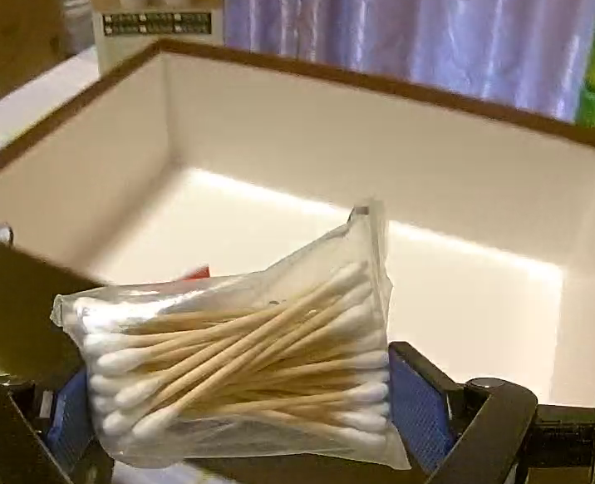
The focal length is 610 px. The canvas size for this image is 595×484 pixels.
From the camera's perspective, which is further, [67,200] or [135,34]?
[135,34]

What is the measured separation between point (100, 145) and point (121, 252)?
0.080 metres

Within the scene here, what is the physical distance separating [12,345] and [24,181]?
0.328 ft

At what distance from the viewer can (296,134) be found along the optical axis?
1.516 feet

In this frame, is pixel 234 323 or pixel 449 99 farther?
pixel 449 99

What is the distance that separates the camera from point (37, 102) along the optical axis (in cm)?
60.7

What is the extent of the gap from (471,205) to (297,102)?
14.8cm

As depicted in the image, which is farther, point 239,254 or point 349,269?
point 239,254

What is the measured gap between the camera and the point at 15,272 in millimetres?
272

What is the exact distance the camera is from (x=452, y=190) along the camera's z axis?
0.441 metres

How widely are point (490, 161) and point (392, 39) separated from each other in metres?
1.173

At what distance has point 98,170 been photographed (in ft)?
1.401

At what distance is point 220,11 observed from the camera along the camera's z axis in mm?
576

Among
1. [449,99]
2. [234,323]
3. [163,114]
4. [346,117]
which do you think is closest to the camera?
[234,323]

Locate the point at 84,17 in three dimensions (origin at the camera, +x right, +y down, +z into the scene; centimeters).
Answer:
(-55.2, -58.5, 148.1)

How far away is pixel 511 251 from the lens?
1.486 feet

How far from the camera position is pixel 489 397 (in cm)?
9.4

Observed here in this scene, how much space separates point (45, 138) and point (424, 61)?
1302mm

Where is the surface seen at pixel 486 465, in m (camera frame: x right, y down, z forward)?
(0.024, 0.028, 0.073)

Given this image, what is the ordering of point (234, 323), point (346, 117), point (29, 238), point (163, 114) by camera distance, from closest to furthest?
point (234, 323), point (29, 238), point (346, 117), point (163, 114)

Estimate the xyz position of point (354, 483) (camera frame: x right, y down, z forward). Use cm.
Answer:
(2.7, 11.0, 26.8)

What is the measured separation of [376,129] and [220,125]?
0.419 feet

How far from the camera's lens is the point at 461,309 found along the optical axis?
413 mm
